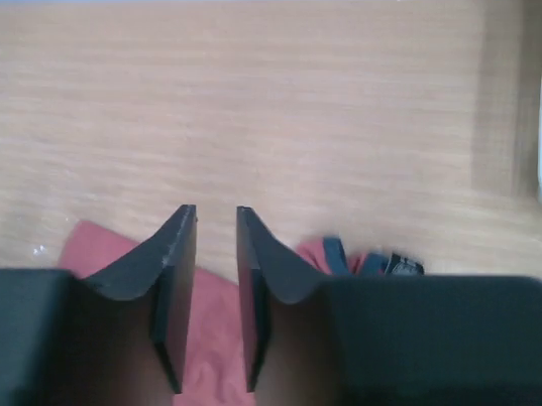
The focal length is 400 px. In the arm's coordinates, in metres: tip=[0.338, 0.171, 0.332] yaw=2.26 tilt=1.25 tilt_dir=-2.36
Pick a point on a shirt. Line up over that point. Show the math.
Shirt: at (103, 240)
Going straight down, the gripper lands at: (295, 279)
Offset right in the image ≈ -0.242 m
Offset up in the image ≈ 0.051 m
Image right, in the arm's axes = (cos(yaw), sin(yaw)) = (cos(2.26), sin(2.26)) = (-0.636, 0.772)
Image up, in the arm's axes = (-sin(yaw), cos(yaw)) = (-0.772, -0.636)
Move = offset right · image right + offset up · image up = -0.242 · (-0.636, 0.772) + 0.051 · (-0.772, -0.636) = (0.115, -0.219) m
Target = tip + move = (0.338, 0.171) + (0.115, -0.219) = (0.453, -0.048) m
Length of the move = √(0.115² + (-0.219)²) = 0.247 m
Lined up already (within 0.02 m)? 0.247 ≥ 0.02, so no
